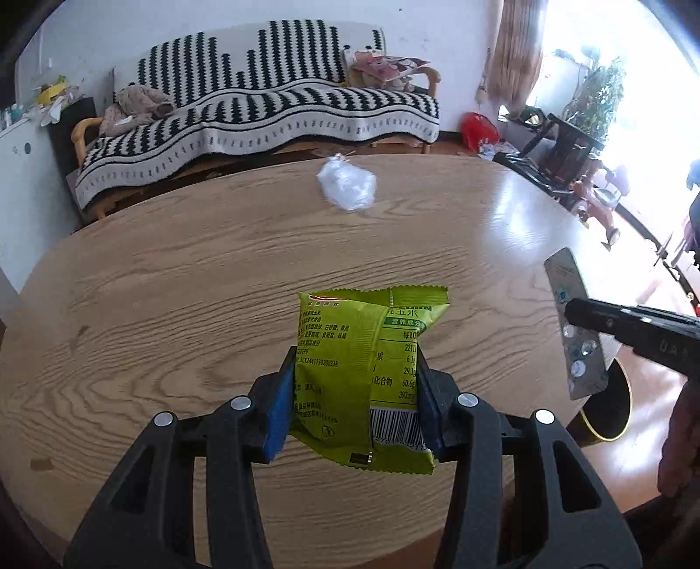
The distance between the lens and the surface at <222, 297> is 24.2 cm.
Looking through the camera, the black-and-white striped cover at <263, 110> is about 81.2 cm away.
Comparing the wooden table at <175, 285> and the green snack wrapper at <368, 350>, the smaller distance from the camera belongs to the green snack wrapper.
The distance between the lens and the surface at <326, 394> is 9.3 cm.
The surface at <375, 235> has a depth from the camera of 32.0 cm.
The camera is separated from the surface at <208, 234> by 30.7 cm.
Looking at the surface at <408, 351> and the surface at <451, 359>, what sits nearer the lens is the surface at <408, 351>.
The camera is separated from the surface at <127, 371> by 17.5 cm.
